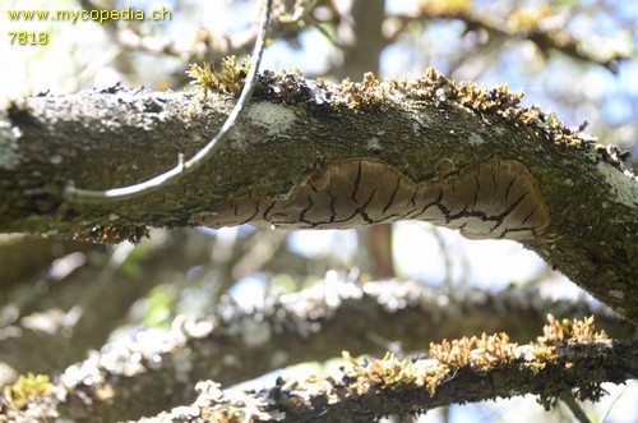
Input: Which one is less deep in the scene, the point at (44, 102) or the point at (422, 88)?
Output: the point at (44, 102)
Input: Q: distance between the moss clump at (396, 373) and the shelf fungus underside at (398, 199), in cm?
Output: 11.1 cm
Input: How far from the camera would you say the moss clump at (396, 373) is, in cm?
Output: 59.1 cm
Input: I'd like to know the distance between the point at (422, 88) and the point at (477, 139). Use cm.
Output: 4.4 cm
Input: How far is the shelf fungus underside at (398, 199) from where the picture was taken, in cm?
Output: 54.8 cm
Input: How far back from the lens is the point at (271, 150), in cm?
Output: 51.5 cm
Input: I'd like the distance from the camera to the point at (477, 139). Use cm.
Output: 56.1 cm
